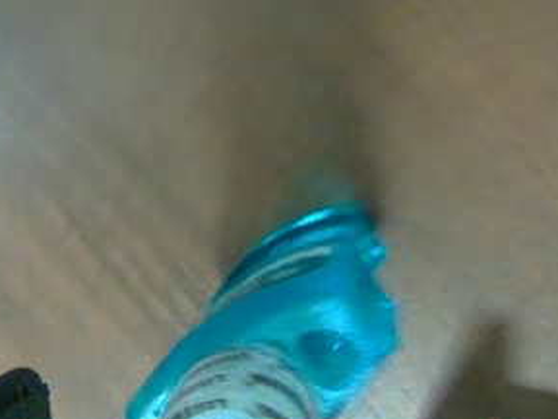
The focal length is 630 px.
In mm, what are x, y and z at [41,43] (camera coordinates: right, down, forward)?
(-104, -74, 288)

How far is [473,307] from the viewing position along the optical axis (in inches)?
10.96

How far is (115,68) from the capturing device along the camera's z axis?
28.5 cm

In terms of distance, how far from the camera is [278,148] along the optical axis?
0.920ft

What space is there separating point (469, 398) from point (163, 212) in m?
0.16

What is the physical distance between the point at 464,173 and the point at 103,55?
0.17m

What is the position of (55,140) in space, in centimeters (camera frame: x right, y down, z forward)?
(-9.9, -3.1, 29.3)

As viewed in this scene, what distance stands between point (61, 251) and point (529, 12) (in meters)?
0.23

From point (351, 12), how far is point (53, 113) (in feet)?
0.46

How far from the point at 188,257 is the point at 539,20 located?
0.615 ft

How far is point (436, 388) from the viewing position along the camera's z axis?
286 mm

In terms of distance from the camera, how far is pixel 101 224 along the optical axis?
11.64 inches

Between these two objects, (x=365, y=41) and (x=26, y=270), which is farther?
(x=26, y=270)

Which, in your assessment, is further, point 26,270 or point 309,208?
point 26,270

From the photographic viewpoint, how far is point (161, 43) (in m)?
0.28

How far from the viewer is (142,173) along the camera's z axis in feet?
0.95

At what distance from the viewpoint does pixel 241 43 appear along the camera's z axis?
276 mm

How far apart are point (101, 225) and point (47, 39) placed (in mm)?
86

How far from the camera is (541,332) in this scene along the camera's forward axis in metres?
0.28

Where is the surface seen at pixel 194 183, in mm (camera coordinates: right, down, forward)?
(-37, -12, 288)
